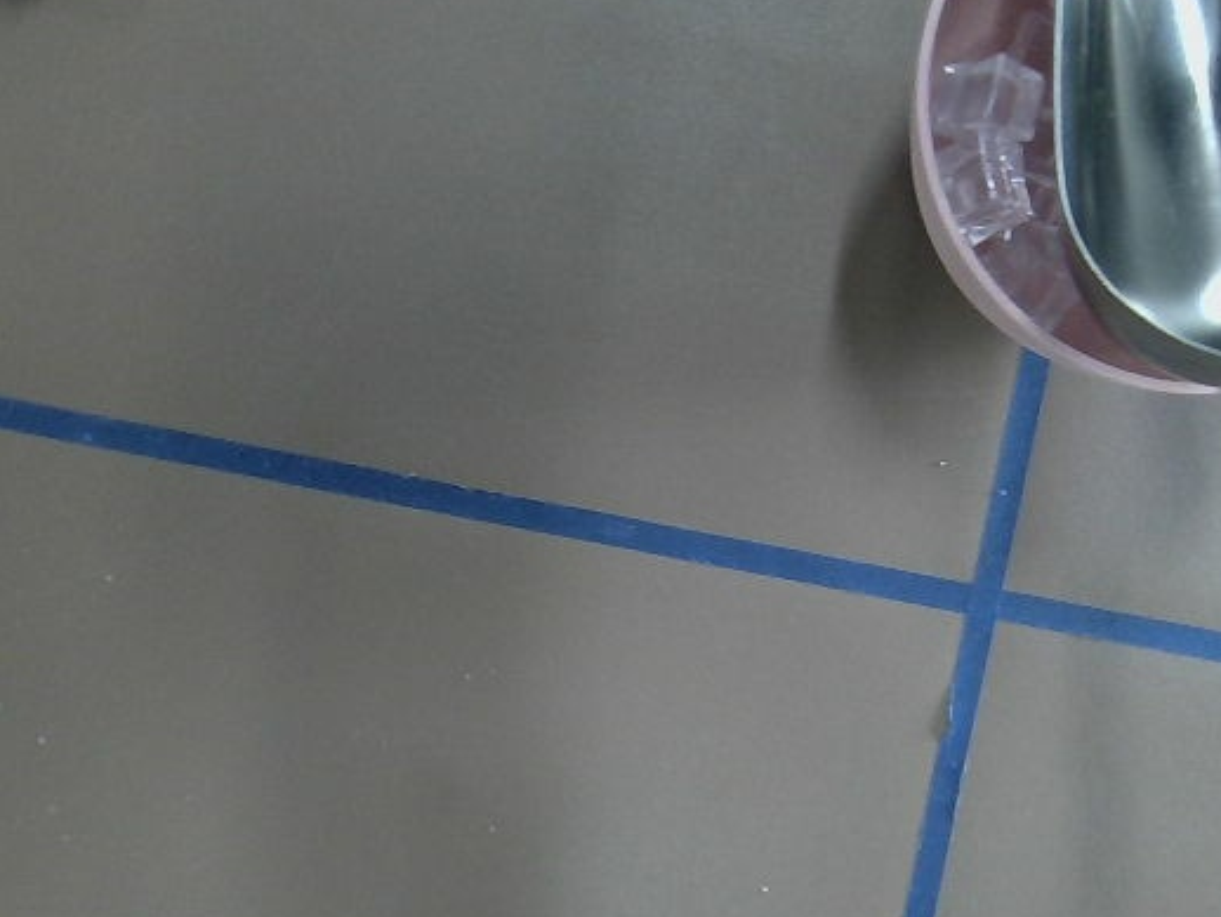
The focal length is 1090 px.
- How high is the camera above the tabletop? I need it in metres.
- Around 0.348 metres
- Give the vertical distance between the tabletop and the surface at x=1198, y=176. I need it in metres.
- Around 0.087 metres
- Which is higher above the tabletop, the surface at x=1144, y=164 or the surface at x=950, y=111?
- The surface at x=1144, y=164
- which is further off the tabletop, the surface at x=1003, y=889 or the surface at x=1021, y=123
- The surface at x=1021, y=123
